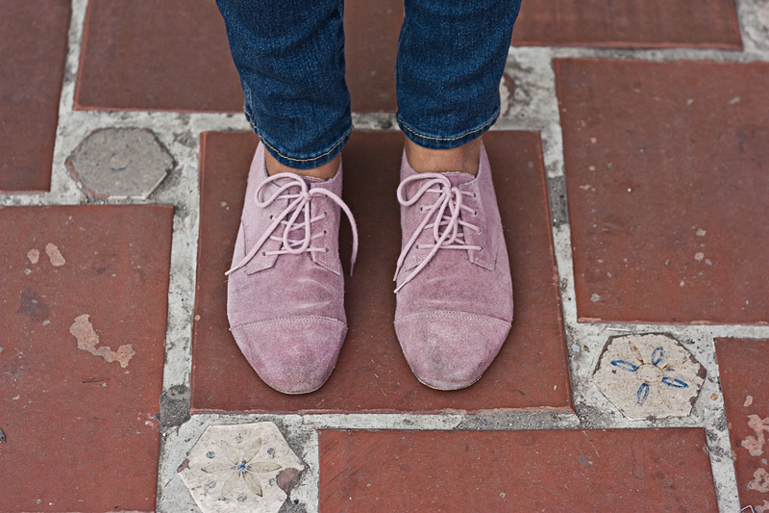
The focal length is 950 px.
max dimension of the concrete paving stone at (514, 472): 306 mm
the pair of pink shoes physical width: 227 mm
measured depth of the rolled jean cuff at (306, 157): 739 mm
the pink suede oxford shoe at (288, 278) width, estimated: 91 mm
